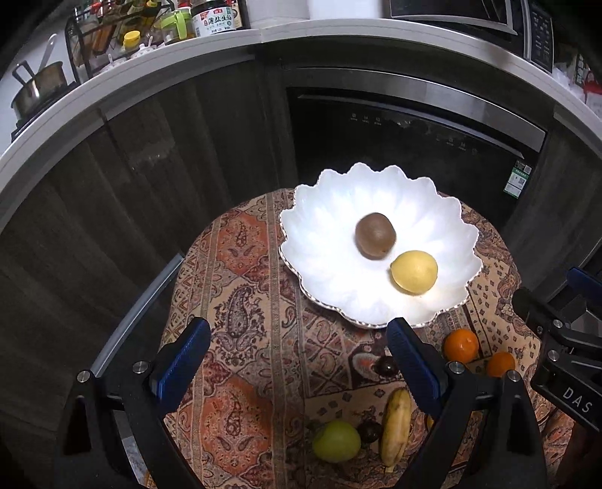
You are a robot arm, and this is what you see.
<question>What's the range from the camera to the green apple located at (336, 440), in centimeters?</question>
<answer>It's about 16.4 centimeters away.</answer>
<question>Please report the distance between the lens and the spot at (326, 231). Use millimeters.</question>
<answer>I'd say 351 millimeters.</answer>
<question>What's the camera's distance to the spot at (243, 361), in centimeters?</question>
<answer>26.2 centimeters or so.</answer>
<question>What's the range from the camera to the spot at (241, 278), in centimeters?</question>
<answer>The depth is 34.1 centimeters.</answer>
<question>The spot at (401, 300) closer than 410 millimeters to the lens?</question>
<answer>yes</answer>
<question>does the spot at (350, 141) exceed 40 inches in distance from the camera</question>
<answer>no</answer>
